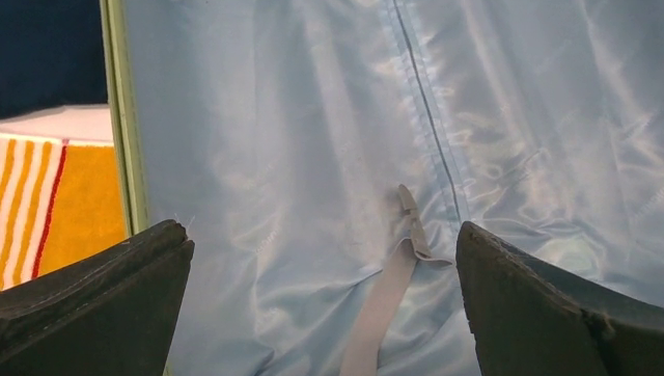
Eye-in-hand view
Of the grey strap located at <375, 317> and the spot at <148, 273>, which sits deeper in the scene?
The grey strap located at <375, 317> is farther.
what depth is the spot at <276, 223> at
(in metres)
It's roughly 0.367 metres from the lens.
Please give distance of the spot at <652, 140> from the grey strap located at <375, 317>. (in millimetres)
They're about 263 millimetres apart.
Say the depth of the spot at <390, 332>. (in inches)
The spot at <390, 332> sits about 12.3 inches away.
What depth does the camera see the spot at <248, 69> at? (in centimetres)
Depth: 40.2 centimetres.
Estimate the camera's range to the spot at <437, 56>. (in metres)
I'd estimate 0.383 metres.
